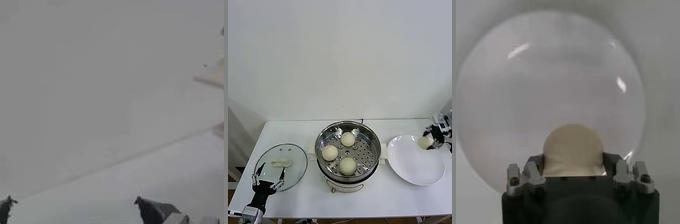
[request] camera to the point at (69, 165) distance pls
[reply] approx. 0.649 m
[request] Tell me how far it is between the point at (69, 165) and the point at (57, 116).
[reply] approx. 0.102 m
[request] What depth does the camera see the point at (4, 44) at?
[reply] approx. 0.569 m
[request] What's the depth to the point at (100, 84)?
[reply] approx. 0.630 m
[request] Is the point at (120, 69) at less than 0.36 m from the camera? Return a boolean.
[reply] false
[request] Estimate depth: the point at (57, 116).
[reply] approx. 0.622 m
